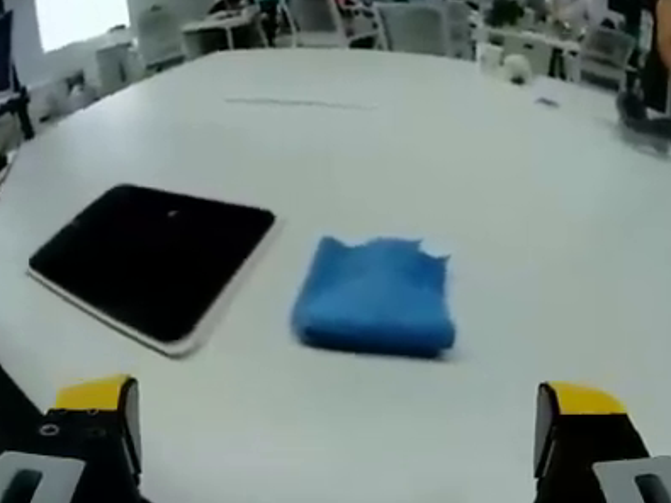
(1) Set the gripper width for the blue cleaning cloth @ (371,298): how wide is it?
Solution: 9.8 cm
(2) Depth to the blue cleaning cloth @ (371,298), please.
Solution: 22.3 cm
